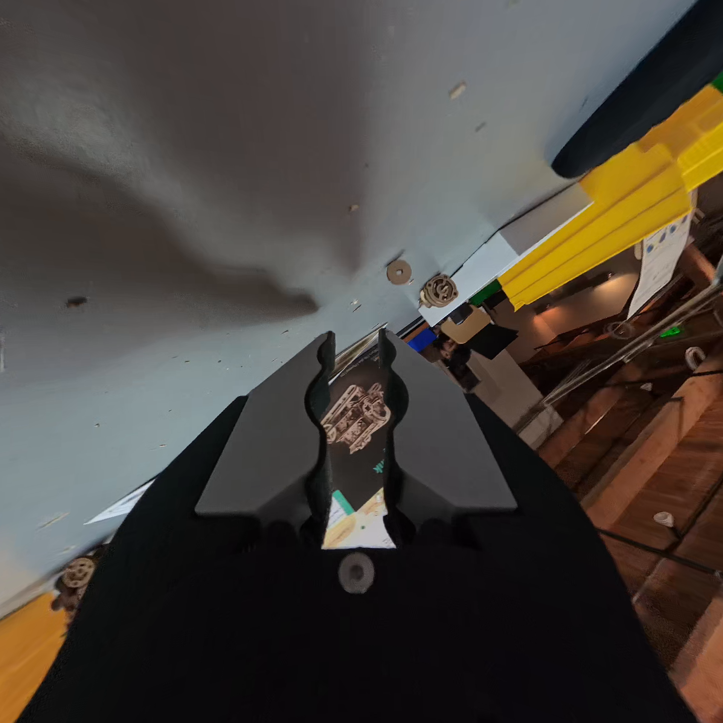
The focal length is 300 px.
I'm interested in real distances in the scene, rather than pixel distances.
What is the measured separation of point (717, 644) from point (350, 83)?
10.507ft

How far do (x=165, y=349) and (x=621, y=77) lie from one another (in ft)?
0.74

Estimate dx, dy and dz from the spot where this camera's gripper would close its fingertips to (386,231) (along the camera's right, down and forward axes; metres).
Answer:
(0.011, -0.038, -0.034)

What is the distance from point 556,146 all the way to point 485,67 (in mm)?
144

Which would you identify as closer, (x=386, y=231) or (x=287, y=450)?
(x=287, y=450)

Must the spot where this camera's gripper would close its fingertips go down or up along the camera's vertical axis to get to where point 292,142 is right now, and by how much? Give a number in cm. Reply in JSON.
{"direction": "up", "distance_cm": 2.6}

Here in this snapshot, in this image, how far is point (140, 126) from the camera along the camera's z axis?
38 mm

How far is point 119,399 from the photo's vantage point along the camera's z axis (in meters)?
0.09

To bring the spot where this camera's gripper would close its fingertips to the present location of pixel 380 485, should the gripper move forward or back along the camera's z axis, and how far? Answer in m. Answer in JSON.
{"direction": "forward", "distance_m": 0.278}

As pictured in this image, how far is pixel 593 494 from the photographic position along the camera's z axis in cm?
320.4

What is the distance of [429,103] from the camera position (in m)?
0.07

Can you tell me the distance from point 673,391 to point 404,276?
584.9cm

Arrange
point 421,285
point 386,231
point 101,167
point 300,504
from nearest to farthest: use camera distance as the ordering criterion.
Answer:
point 101,167, point 300,504, point 386,231, point 421,285

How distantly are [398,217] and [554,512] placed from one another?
10.4cm

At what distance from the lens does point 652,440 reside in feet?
11.14

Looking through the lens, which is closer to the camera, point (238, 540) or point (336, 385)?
point (238, 540)

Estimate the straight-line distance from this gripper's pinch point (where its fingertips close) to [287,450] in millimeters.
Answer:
86

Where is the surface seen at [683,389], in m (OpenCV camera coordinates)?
(3.857, 0.332, 3.636)

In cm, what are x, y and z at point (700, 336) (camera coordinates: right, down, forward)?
(483.0, -35.2, 432.5)

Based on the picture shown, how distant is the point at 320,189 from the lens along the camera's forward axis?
0.232ft

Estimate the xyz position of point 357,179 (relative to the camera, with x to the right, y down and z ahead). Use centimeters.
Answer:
(-0.1, -4.6, 7.6)

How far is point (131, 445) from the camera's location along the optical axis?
0.14 m

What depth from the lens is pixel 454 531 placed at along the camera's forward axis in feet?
0.21

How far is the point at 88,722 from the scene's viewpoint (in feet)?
0.12

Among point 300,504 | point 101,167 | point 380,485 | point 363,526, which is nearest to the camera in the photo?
point 101,167

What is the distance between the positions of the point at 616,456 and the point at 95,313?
520.2 cm

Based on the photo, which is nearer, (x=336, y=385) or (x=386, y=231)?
(x=386, y=231)
